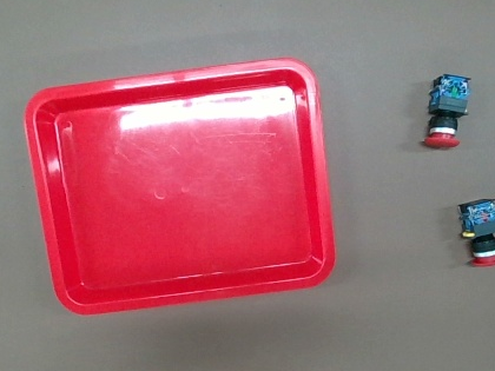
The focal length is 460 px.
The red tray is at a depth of 546 millimetres.
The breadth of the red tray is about 329 millimetres.
